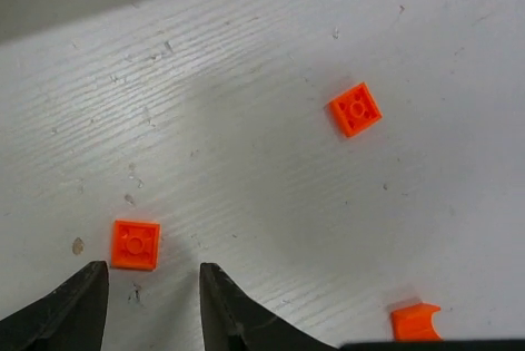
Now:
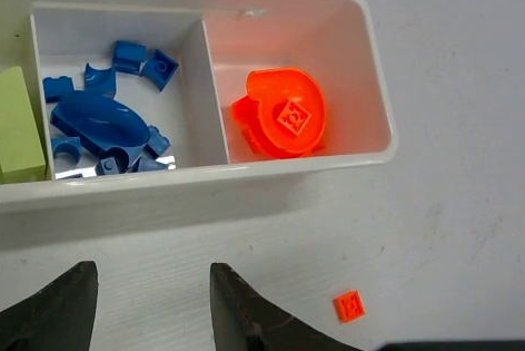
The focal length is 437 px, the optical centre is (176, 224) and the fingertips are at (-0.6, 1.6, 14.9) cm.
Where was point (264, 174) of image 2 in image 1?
out of view
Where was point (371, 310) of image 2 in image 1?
[392, 112]
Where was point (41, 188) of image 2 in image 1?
out of view
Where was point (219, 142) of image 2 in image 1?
out of view
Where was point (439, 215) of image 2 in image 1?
out of view
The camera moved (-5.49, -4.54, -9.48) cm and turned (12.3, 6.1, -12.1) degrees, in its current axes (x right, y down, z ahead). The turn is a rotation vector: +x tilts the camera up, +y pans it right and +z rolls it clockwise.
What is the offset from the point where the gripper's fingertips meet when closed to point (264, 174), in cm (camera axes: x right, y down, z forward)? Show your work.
Match in image 1: out of view, so can't triangulate
Estimated depth ≈ 20.0 cm
Right of the camera = (x - centre x) * depth / focal length = (264 - 176) * 20.0 / 437 = 4.0 cm
Down from the camera = (y - centre y) * depth / focal length = (174 - 224) * 20.0 / 437 = -2.3 cm
Offset = (right, down, depth) - fingertips = (4.0, -2.3, 20.0) - (-0.6, 1.6, 14.9) = (4.6, -3.9, 5.1) cm
Would the fingertips close on that exact spot? no
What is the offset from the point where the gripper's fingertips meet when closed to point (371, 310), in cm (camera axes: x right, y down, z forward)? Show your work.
Match in image 1: (392, 112)
Lens distortion: small
Corrected for the turn = (392, 112) rotated by (-12.3, -6.1, 12.1) degrees = (341, 250)
Shift in y = 250 - 310 = -60 px
Pixels from centre = 250 - 224 = 26 px
Depth = (focal length * move down - pixels from centre * move ahead) / shift = (437 * (-4.54) - 26 * (-9.48)) / (-60) = (-1983.98 - (-246.48)) / (-60) = -1737.5 / (-60) = 29.0 cm
Right of the camera ≈ 13.1 cm
Down from the camera ≈ 5.7 cm
Offset = (right, down, depth) - fingertips = (13.1, 5.7, 29.0) - (-0.6, 1.6, 14.9) = (13.7, 4.1, 14.1) cm
Would the fingertips close on that exact spot? no
